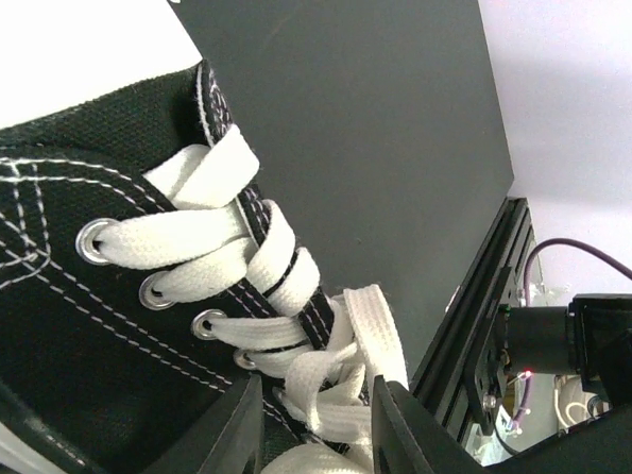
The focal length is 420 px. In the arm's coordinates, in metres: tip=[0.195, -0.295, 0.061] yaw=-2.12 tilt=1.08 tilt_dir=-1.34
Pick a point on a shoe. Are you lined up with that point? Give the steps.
Shoe: at (141, 281)
Spot straight below the gripper: (301, 401)
Offset right in the image ≈ -0.034 m
Offset up in the image ≈ 0.025 m
Image right, in the arm's axes = (cos(yaw), sin(yaw)) = (cos(-2.12), sin(-2.12)) = (-0.522, -0.853)
Image up, in the arm's axes = (-sin(yaw), cos(yaw)) = (0.853, -0.522)
Move = offset right × image right + offset up × image up = -0.034 × (-0.522, -0.853) + 0.025 × (0.853, -0.522) = (0.039, 0.016) m
Target = tip + move = (0.195, -0.295) + (0.039, 0.016) = (0.234, -0.279) m
Distance to move = √(0.039² + 0.016²) = 0.042 m
Lined up (within 0.02 m)? 0.042 ≥ 0.02, so no
